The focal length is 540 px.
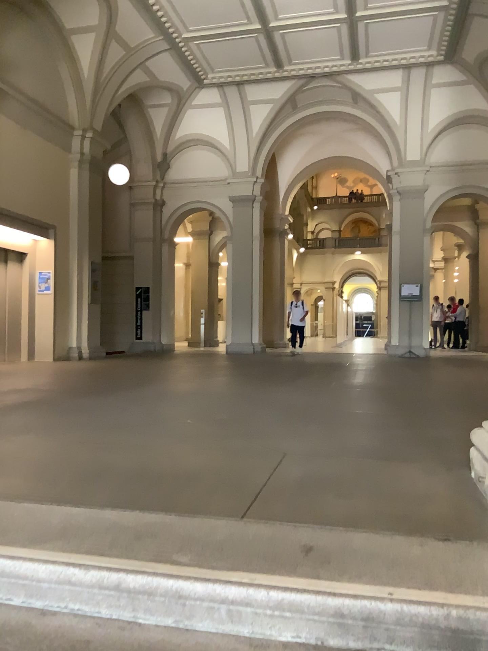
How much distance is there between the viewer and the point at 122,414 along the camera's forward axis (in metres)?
4.02

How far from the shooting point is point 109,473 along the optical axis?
238 centimetres

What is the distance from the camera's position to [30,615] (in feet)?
4.86

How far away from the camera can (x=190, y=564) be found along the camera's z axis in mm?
1484

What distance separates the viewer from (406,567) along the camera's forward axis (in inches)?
58.7

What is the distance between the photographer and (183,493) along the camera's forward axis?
210 centimetres

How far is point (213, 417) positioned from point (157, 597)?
246cm

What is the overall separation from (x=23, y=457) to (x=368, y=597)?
1.92 m

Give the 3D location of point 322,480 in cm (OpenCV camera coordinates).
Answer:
(34, 69, 231)

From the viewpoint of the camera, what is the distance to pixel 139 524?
69.9 inches

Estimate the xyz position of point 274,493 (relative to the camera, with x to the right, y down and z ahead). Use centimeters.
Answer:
(12, 68, 212)

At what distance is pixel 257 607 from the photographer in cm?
139

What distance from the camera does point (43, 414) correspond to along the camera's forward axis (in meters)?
4.01

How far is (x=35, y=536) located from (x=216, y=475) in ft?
2.85

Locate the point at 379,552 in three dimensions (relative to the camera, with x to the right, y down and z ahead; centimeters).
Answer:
(39, 68, 158)

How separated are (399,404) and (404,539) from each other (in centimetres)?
288

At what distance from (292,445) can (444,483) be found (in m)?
0.92
